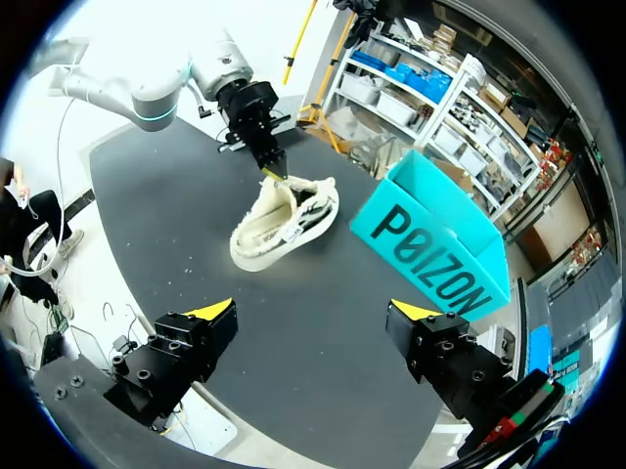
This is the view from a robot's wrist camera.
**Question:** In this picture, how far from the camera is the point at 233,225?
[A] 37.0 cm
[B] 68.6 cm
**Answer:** [A] 37.0 cm

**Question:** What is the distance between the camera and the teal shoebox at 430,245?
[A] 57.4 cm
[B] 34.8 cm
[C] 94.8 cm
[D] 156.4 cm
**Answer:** [B] 34.8 cm

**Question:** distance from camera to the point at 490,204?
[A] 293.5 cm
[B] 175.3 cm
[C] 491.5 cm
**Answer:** [B] 175.3 cm

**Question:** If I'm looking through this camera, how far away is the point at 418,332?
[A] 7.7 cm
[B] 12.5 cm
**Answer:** [A] 7.7 cm

